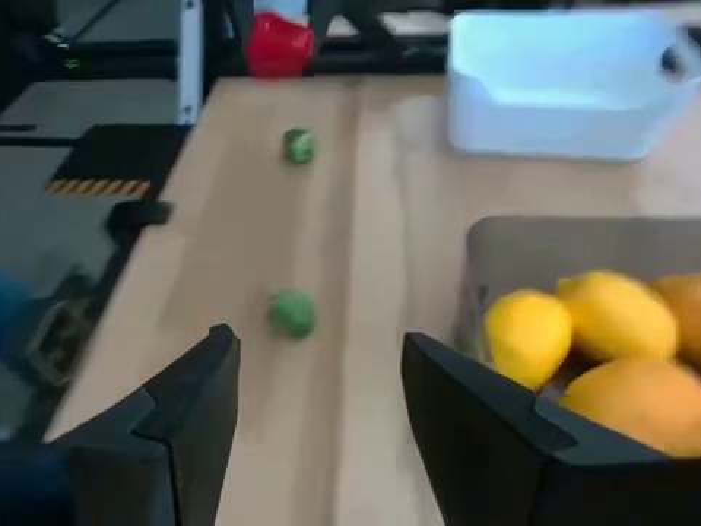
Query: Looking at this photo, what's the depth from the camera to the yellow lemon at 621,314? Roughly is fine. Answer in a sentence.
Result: The image puts the yellow lemon at 621,314 at a depth of 10 inches.
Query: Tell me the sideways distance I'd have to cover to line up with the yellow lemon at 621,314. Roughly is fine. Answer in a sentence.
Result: The arm's lateral step to align the jaws with the yellow lemon at 621,314 is 7 inches to the right.
